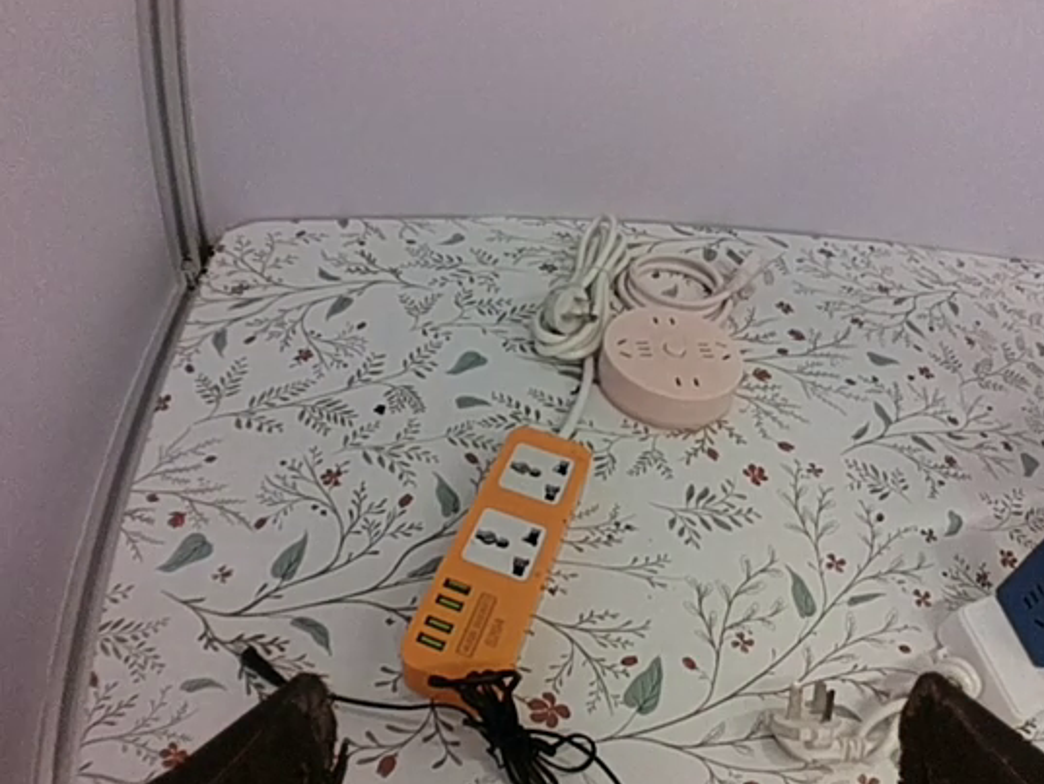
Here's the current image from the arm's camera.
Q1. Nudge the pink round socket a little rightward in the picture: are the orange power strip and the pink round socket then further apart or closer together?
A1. Further apart.

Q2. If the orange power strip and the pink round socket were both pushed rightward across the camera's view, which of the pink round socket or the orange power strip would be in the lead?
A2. The pink round socket.

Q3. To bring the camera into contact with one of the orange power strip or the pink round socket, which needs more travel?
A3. The pink round socket.

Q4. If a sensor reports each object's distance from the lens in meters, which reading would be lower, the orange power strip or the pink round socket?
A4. The orange power strip.

